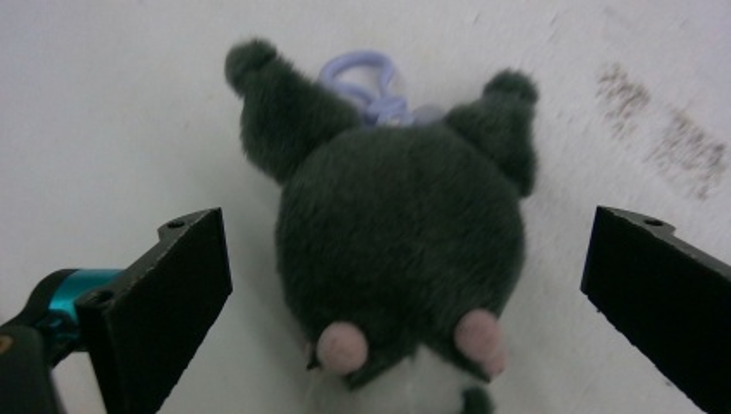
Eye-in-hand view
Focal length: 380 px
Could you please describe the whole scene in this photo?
A dark grey plush toy with two pointed ear-like parts, two pink bobbles and a lilac clip lies on a pale surface. Black gripper fingers reach in from the left and right edges, and there are some dark speckled marks on the surface at the upper right.
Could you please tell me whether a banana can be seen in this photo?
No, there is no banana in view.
How far away does the lilac clip seen at <366, 81> sit from the point where this was shot in cm? Tell me briefly.
Maybe 14.1 cm.
What depth would a depth sensor at the camera report for the spot at <504, 83> in cm? Answer in a sentence.
It's 11.5 cm away.
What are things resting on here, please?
A pale, whitish flat surface.
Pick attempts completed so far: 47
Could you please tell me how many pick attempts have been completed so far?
So far, 47 pick attempts have been completed.
Looking at this photo, what's the depth of the spot at <418, 31> in cm? Answer in a sentence.
I'd estimate 14.4 cm.
